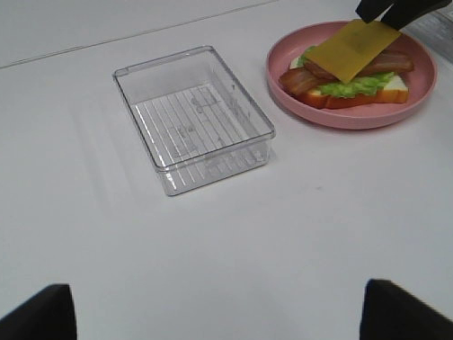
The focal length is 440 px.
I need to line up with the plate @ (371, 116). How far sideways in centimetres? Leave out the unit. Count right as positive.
+18.0

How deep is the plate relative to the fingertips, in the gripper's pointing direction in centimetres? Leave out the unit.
39.7

